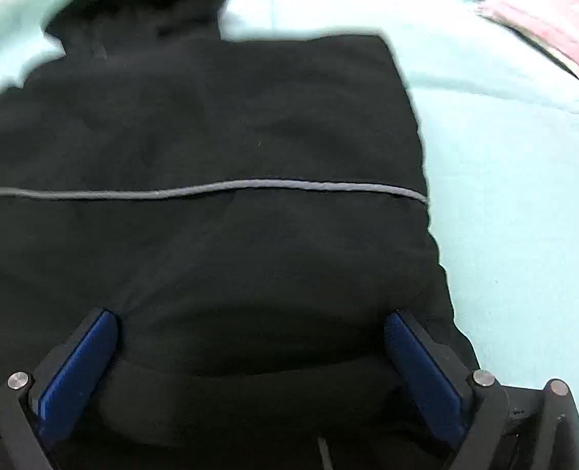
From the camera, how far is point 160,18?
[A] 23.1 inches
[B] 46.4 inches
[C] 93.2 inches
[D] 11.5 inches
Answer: D
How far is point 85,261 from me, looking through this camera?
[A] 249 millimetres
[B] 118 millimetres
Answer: B
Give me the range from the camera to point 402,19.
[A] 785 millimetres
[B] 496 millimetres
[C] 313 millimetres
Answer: C
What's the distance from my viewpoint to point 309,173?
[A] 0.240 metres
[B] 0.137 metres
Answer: B
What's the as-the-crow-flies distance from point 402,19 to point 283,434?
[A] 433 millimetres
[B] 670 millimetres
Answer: A
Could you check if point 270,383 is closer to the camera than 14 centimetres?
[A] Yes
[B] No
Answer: A
